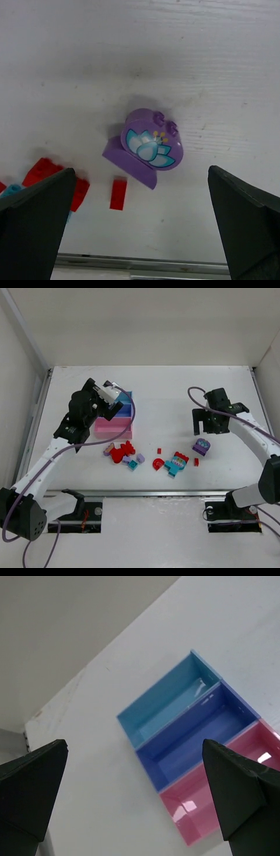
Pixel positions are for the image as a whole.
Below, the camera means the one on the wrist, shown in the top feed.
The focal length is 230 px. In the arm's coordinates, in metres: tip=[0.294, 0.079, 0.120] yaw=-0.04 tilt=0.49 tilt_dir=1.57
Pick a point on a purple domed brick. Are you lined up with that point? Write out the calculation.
Purple domed brick: at (151, 145)
Going straight down, the gripper lands at: (145, 136)
Offset right in the picture ≈ 0.005 m
Offset up in the picture ≈ -0.010 m
Picture right, in the arm's axes = (cos(yaw), sin(yaw)) = (cos(-0.04), sin(-0.04)) = (0.999, -0.040)
Picture up, in the arm's axes = (-sin(yaw), cos(yaw)) = (0.040, 0.999)
Move = offset right * picture right + offset up * picture up = 0.005 * (0.999, -0.040) + (-0.010) * (0.040, 0.999) = (0.005, -0.010) m
New position = tip + move = (0.294, 0.079) + (0.005, -0.010) = (0.299, 0.069) m
Distance to move = sqrt(0.005^2 + (-0.010)^2) = 0.011 m
Lined up (within 0.02 m)? 0.011 < 0.02, so yes
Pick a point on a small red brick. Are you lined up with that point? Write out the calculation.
Small red brick: at (117, 193)
Going straight down, the gripper lands at: (145, 136)
Offset right in the picture ≈ -0.034 m
Offset up in the picture ≈ -0.078 m
Picture right, in the arm's axes = (cos(yaw), sin(yaw)) = (cos(-0.04), sin(-0.04)) = (0.999, -0.040)
Picture up, in the arm's axes = (-sin(yaw), cos(yaw)) = (0.040, 0.999)
Move = offset right * picture right + offset up * picture up = -0.034 * (0.999, -0.040) + (-0.078) * (0.040, 0.999) = (-0.037, -0.077) m
New position = tip + move = (0.294, 0.079) + (-0.037, -0.077) = (0.257, 0.002) m
Distance to move = sqrt((-0.037)^2 + (-0.077)^2) = 0.085 m
Lined up (within 0.02 m)? 0.085 >= 0.02, so no
